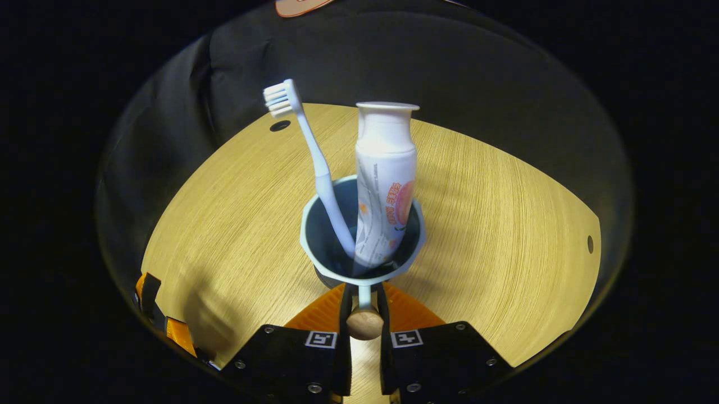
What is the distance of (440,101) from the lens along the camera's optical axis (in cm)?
28.4

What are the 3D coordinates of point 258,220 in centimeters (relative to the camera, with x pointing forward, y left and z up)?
(27.0, 17.4, -2.6)

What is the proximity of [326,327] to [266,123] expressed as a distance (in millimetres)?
602

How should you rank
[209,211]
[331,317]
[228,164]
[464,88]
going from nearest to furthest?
[331,317] → [464,88] → [209,211] → [228,164]

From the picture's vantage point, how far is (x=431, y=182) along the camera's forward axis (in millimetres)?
296

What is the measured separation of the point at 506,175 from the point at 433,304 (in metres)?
0.34

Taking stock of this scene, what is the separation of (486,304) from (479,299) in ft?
0.06

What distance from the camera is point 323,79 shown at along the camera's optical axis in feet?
1.09

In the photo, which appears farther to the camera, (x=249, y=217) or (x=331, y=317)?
(x=249, y=217)

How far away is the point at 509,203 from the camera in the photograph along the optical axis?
0.852 feet

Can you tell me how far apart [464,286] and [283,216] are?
0.30 meters

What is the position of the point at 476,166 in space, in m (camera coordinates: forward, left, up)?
(0.312, -0.241, 0.094)

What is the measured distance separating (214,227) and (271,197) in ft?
0.48

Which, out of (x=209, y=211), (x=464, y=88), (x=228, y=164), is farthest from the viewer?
(x=228, y=164)

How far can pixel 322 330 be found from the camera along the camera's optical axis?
0.07 m

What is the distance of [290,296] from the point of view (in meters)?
0.20

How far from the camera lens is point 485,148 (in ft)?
1.11

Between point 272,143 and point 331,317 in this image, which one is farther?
point 272,143

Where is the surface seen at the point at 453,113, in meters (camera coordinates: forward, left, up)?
(0.298, -0.199, 0.228)

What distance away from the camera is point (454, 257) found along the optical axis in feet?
0.73

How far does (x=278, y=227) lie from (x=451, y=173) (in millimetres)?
322

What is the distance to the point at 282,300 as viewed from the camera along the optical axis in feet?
0.66

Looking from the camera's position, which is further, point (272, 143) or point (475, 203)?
point (272, 143)
